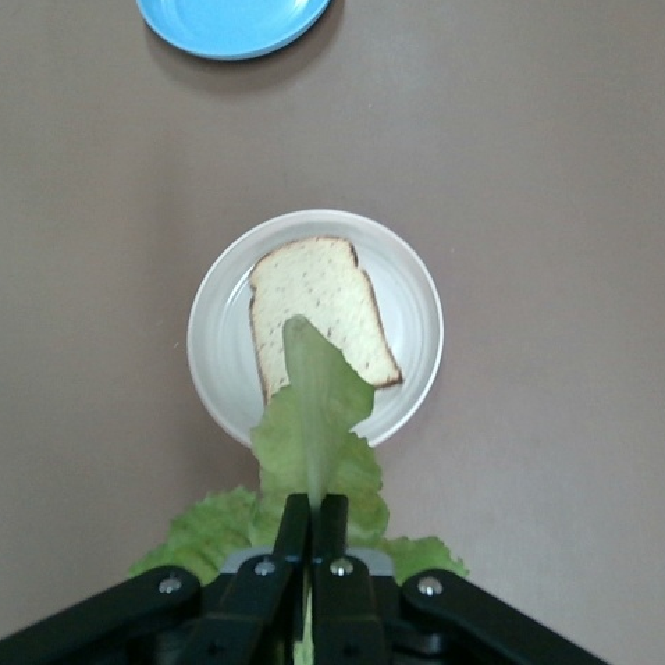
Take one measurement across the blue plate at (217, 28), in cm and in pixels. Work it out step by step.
Actual size ≈ 14.7 cm
Edge pixels: (152, 28), (308, 28)
Size in pixels = 308 - 152 = 156 px
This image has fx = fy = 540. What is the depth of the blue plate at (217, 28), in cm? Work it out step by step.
Distance = focal length × actual size / size in pixels = 540 × 14.7 / 156 = 50.9 cm
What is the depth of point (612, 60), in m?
0.476
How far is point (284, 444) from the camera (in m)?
0.160
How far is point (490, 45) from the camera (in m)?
0.489
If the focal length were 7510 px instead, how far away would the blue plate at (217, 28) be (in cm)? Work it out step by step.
Distance = focal length × actual size / size in pixels = 7510 × 14.7 / 156 = 707.7 cm
